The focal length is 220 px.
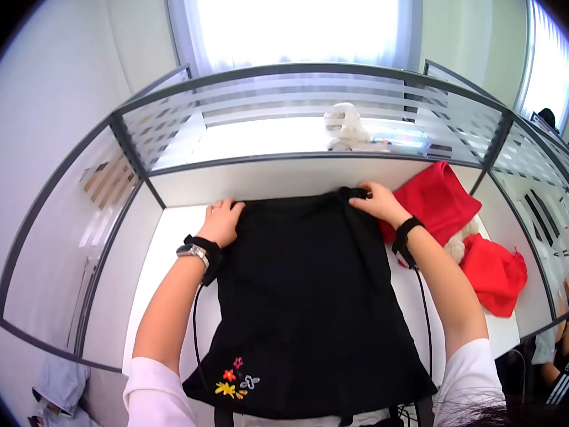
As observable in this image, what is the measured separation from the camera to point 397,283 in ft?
1.266

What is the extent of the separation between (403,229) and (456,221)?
0.164 m

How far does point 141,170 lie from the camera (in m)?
0.494

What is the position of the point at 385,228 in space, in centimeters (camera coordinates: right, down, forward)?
(23.3, 3.1, 46.8)

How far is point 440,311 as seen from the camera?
10.18 inches

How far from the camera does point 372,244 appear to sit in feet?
1.430

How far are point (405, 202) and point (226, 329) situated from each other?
514mm

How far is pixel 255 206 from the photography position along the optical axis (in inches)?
20.98

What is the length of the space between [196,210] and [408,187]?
598 millimetres

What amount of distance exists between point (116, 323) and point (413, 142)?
996 millimetres

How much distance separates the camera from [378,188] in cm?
44.0

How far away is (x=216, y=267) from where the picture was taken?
39.9 cm

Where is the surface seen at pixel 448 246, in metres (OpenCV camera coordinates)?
(0.352, 0.065, 0.369)

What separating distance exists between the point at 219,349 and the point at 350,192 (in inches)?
17.50

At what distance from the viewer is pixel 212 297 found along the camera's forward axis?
410mm

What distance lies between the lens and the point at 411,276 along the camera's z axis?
0.365m

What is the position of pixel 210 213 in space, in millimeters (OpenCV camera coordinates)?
(-166, -2, 473)
